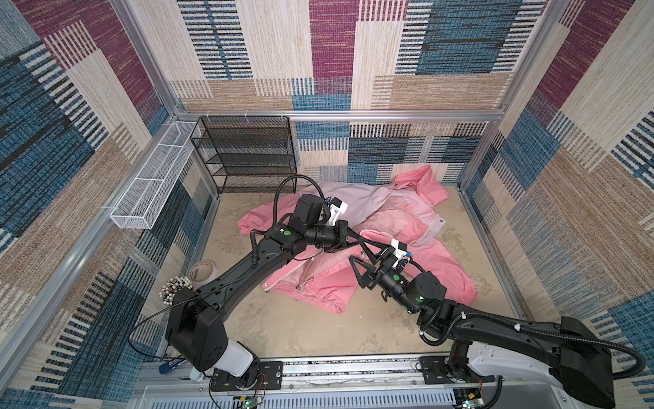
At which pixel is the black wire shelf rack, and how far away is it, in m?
(242, 153), 1.119 m
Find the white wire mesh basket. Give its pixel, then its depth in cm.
(139, 206), 71.4 cm
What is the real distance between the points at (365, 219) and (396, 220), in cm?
12.2
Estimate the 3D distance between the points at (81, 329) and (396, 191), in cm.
107.1
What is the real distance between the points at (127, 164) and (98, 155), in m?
0.097
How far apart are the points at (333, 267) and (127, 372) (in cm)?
64.2
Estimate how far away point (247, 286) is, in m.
0.494
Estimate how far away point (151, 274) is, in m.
0.821
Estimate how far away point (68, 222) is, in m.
0.563
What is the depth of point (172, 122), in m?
0.906
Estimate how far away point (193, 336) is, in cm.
42.4
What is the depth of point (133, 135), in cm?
76.2
